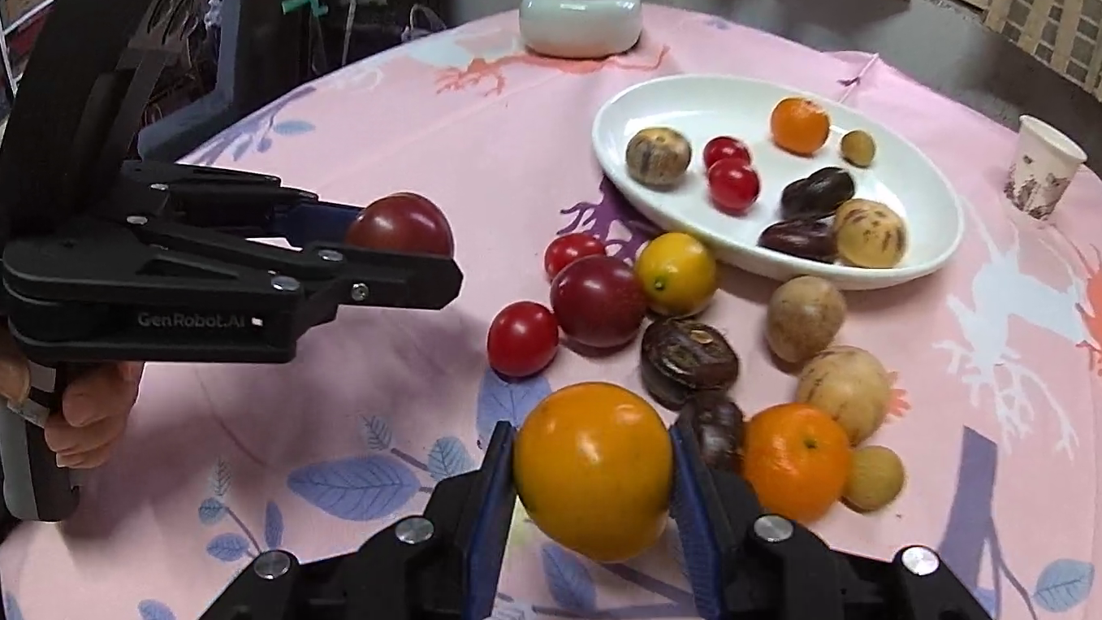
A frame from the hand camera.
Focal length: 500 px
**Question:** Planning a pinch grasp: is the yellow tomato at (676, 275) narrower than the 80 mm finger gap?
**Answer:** Yep

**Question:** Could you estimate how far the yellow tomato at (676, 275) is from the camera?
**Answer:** 21.3 cm

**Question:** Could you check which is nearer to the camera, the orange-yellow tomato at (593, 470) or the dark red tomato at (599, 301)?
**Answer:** The orange-yellow tomato

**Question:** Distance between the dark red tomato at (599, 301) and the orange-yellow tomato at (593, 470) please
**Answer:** 11.1 cm

